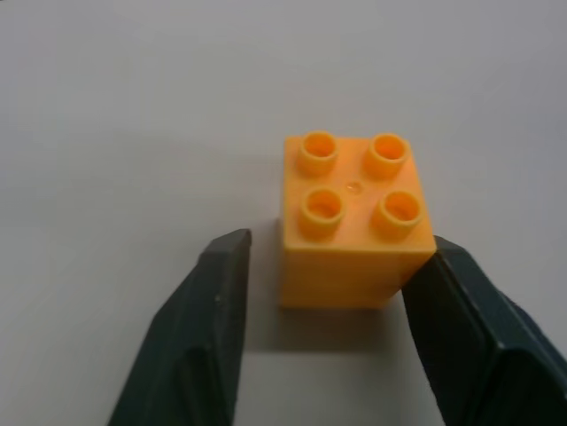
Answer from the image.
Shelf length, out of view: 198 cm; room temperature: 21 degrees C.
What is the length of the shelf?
198 cm
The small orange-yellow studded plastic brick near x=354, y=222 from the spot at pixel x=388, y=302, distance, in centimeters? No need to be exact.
3 cm
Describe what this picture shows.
Two dark gripper fingers are on either side of an orange-yellow toy brick with four round studs on top, against a plain grey surface.
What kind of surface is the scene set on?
It is a plain, smooth grey surface.
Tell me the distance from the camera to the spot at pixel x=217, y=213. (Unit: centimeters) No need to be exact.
11 cm
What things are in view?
An orange-yellow studded toy brick and two dark gripper fingers
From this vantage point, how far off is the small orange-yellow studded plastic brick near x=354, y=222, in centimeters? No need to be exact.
8 cm
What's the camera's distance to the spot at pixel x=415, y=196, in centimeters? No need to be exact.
7 cm
